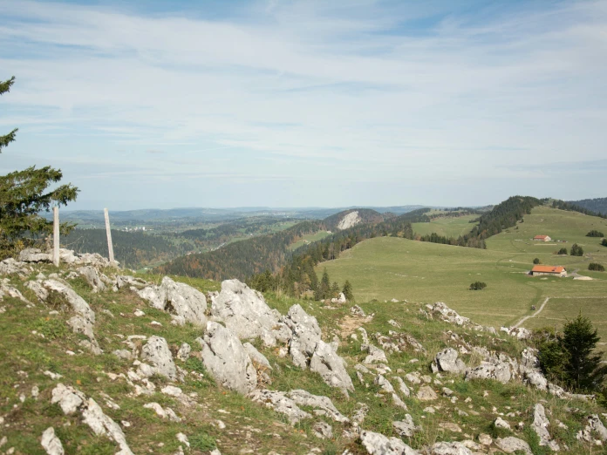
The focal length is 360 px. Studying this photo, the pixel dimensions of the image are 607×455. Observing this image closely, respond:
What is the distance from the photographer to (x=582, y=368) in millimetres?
19263

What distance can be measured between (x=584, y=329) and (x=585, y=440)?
32.7 ft

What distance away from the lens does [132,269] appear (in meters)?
20.5

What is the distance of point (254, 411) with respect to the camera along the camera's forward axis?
32.1 feet

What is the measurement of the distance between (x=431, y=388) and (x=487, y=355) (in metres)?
7.64

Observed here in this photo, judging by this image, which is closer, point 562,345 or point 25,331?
point 25,331

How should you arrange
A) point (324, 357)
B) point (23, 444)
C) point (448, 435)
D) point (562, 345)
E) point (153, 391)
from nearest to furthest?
point (23, 444) → point (153, 391) → point (448, 435) → point (324, 357) → point (562, 345)

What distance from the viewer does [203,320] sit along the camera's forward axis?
49.7 feet

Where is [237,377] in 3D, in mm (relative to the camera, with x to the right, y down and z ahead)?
(-2094, 4779, 11248)

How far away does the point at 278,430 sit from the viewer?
30.0 ft

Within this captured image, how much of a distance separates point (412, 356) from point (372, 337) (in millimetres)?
2458

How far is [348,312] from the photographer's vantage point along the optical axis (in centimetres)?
2529

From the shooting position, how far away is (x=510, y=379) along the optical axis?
52.9 feet

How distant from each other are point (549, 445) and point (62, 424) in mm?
13730

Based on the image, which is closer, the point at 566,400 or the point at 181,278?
the point at 566,400

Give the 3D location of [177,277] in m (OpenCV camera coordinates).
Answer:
(-7.98, 3.18, 22.38)

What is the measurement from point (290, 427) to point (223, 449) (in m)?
2.22

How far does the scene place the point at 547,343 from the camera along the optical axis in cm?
2055

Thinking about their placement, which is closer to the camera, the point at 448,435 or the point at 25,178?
the point at 448,435

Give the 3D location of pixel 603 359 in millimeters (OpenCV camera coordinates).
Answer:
(34498, 15198, 41204)

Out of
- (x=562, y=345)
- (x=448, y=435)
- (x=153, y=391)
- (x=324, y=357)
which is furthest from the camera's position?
(x=562, y=345)

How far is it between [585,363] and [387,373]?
40.5 ft

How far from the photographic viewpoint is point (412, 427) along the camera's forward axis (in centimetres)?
1105
